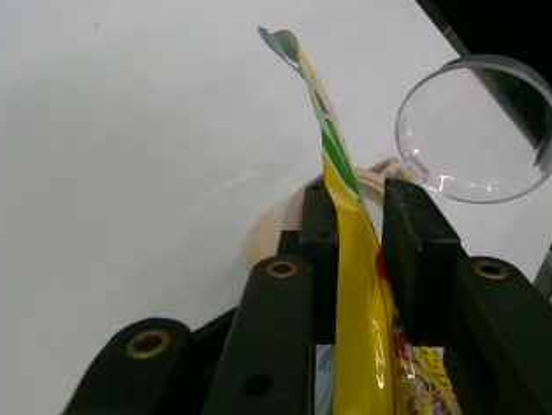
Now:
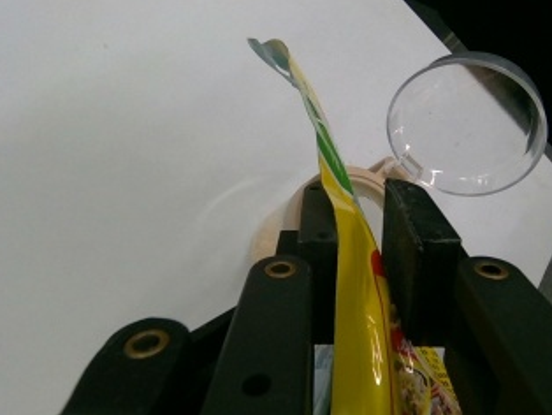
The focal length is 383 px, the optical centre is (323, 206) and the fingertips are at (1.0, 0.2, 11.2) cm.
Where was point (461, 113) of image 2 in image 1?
[473, 118]
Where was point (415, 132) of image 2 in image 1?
[425, 136]
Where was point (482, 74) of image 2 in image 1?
[499, 79]
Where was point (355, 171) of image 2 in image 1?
[360, 173]
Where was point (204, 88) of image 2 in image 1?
[201, 75]
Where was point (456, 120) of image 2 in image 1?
[467, 125]
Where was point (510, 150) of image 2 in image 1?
[520, 159]
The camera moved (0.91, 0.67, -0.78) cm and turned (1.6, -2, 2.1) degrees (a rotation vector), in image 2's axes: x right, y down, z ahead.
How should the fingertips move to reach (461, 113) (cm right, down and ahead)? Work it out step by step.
Match in image 1: (473, 118)
Lens distortion: small
Without the rotation = (473, 118) rotated by (-1.6, 2, -2.1) degrees = (484, 122)
Disparity in x = 484 - 461 = 23 px
Pixels from centre = 484 - 323 = 161 px
Depth = (focal length × move right - pixels from centre × move ahead) / disparity = (383 × 0.91 - 161 × (-0.78)) / 23 = (348.53 - (-125.58)) / 23 = 474.11 / 23 = 20.6 cm
Right of the camera = (x - centre x) × depth / focal length = (461 - 323) × 20.6 / 383 = 7.4 cm
Down from the camera = (y - centre y) × depth / focal length = (113 - 206) × 20.6 / 383 = -5.0 cm
Offset = (right, down, depth) - fingertips = (7.4, -5.0, 20.6) - (1.0, 0.2, 11.2) = (6.4, -5.2, 9.4) cm
Would the fingertips close on that exact spot? no
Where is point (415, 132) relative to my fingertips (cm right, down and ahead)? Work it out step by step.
Match in image 1: (425, 136)
Lens distortion: small
Without the rotation = (425, 136) rotated by (-1.6, 2, -2.1) degrees = (436, 142)
Disparity in x = 436 - 415 = 21 px
Pixels from centre = 436 - 323 = 113 px
Depth = (focal length × move right - pixels from centre × move ahead) / disparity = (383 × 0.91 - 113 × (-0.78)) / 21 = (348.53 - (-88.14)) / 21 = 436.67 / 21 = 20.8 cm
Right of the camera = (x - centre x) × depth / focal length = (415 - 323) × 20.8 / 383 = 5.0 cm
Down from the camera = (y - centre y) × depth / focal length = (132 - 206) × 20.8 / 383 = -4.0 cm
Offset = (right, down, depth) - fingertips = (5.0, -4.0, 20.8) - (1.0, 0.2, 11.2) = (4.0, -4.2, 9.6) cm
Would the fingertips close on that exact spot? no
